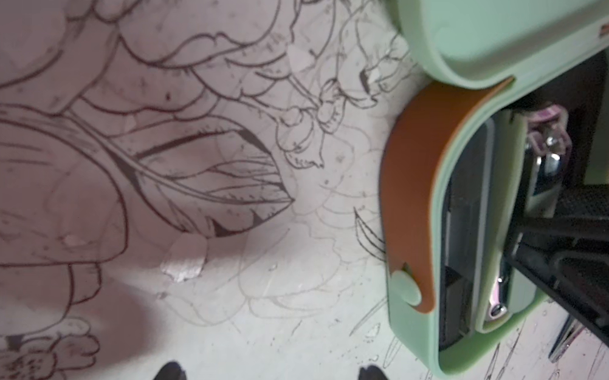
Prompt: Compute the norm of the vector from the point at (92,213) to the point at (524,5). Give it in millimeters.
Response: ~126 mm

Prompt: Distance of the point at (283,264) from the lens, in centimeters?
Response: Depth: 11.9 cm.

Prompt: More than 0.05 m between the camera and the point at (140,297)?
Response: yep

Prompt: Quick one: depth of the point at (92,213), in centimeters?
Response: It's about 8.2 cm away.

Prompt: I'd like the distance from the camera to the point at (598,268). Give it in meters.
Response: Its depth is about 0.131 m.

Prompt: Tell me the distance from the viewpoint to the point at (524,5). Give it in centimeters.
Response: I'd say 12.0 cm.

